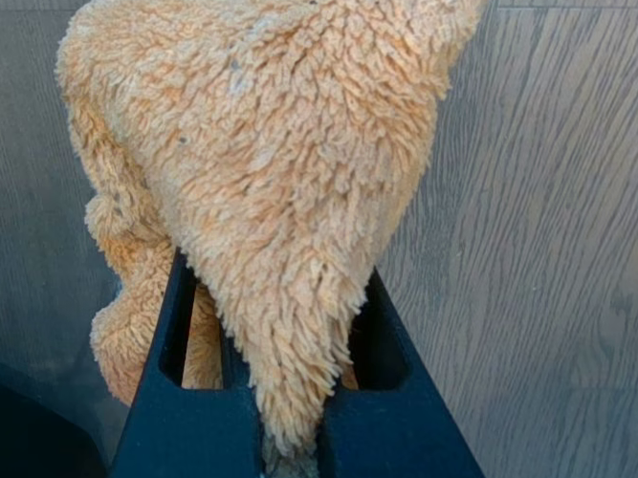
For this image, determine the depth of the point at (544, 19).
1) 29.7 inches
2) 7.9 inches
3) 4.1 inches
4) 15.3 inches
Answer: 4)
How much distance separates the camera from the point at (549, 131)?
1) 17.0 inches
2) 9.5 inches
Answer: 1)
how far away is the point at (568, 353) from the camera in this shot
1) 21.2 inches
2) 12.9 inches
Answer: 1)
